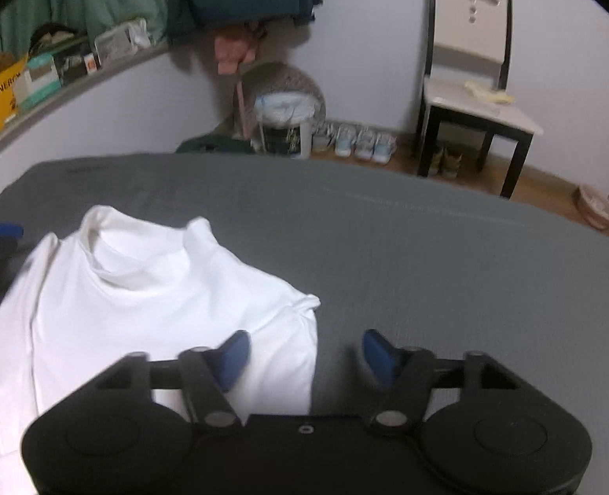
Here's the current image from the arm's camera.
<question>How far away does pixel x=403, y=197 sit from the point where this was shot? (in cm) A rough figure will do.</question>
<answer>Somewhere near 26 cm.</answer>
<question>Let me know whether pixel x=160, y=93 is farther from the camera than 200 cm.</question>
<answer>No</answer>
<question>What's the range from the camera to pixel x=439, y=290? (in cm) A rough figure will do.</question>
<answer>Pixel x=439, y=290 sits about 19 cm away.</answer>
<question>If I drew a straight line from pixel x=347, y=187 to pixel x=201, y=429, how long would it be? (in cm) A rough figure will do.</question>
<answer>They're about 25 cm apart.</answer>
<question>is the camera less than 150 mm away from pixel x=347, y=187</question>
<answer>No</answer>
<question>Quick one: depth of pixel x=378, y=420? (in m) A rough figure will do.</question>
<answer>Roughly 0.05 m.</answer>
